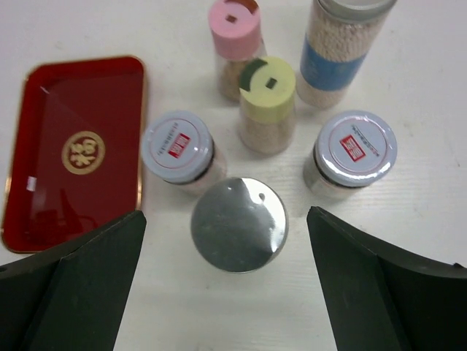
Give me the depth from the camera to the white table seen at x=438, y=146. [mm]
310
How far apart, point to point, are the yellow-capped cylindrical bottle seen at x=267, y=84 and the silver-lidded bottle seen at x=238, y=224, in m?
0.124
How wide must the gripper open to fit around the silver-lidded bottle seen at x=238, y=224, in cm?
5.7
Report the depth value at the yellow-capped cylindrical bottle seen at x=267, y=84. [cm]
23.2
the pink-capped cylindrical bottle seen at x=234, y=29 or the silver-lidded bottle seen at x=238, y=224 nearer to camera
silver-lidded bottle
